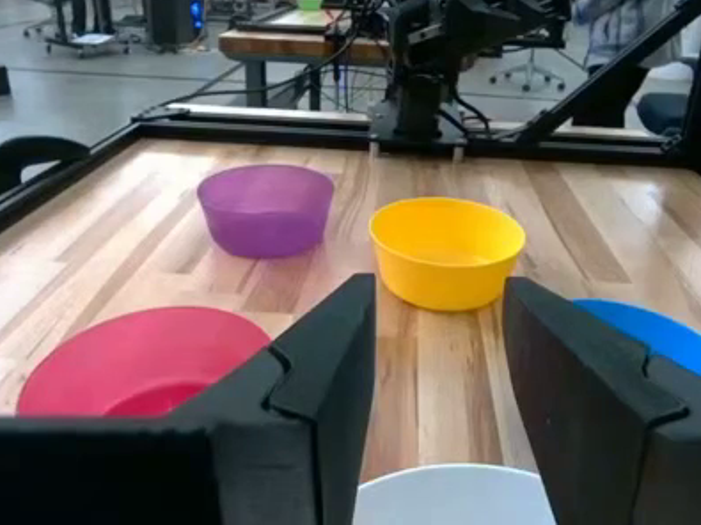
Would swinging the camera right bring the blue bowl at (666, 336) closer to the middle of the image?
yes
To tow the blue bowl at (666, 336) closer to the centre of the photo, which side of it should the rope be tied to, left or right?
left
